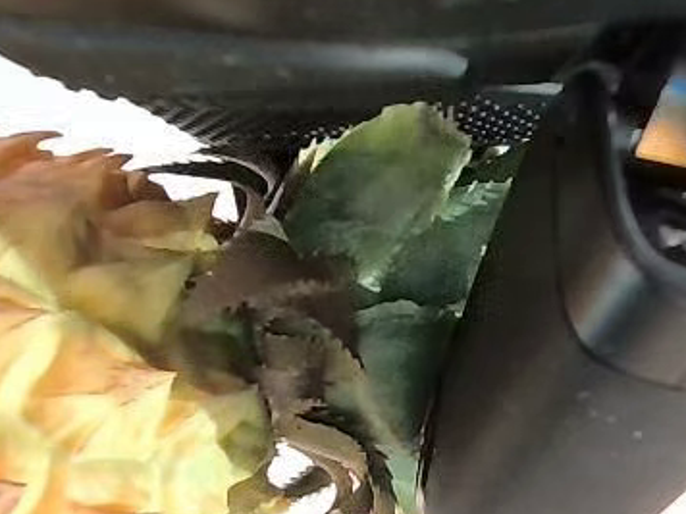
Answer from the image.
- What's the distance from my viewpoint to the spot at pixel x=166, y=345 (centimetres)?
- 8.7cm
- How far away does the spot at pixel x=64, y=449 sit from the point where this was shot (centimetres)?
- 8.1cm
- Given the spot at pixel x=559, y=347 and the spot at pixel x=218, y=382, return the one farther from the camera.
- The spot at pixel x=218, y=382
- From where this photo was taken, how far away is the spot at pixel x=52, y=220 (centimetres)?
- 9.0cm
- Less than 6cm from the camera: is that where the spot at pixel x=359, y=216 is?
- No
